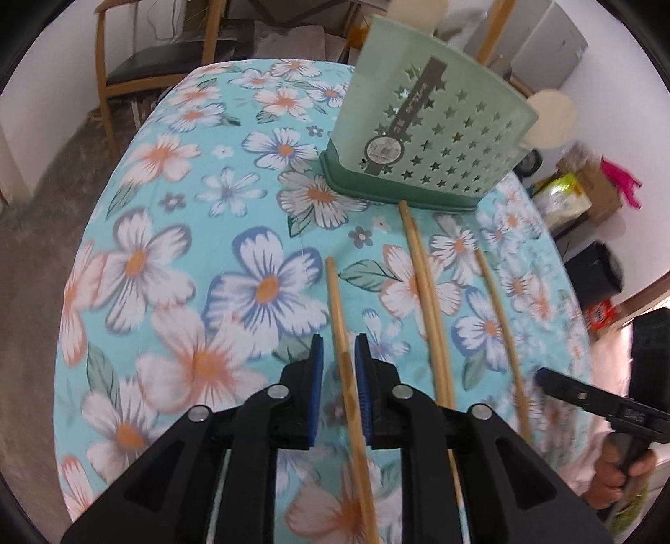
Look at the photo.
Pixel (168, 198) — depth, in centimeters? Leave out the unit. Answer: 13.7
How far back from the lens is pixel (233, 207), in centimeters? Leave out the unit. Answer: 15.5
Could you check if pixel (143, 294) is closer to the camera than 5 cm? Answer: No
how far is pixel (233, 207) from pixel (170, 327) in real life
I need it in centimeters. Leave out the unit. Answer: 8.6
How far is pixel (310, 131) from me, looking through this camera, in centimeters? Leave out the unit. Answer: 22.1
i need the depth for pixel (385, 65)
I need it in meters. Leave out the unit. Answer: 0.109
